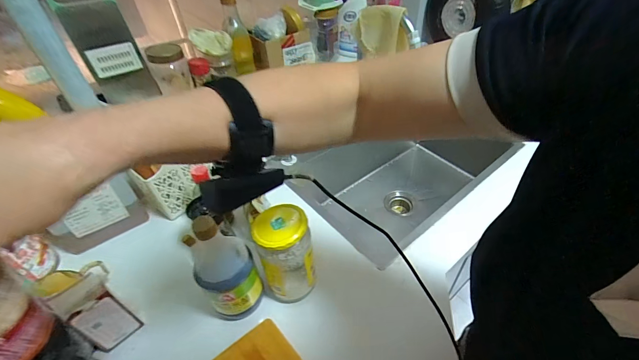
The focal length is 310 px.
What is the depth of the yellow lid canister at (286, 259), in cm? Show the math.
Endpoints: (273, 206), (297, 301)
Actual span ≈ 16.7 cm
Apparent span = √((297 − 273)² + (301 − 206)²) = 98 px
Depth = focal length × actual span / apparent span = 310 × 16.7 / 98 = 52.8 cm
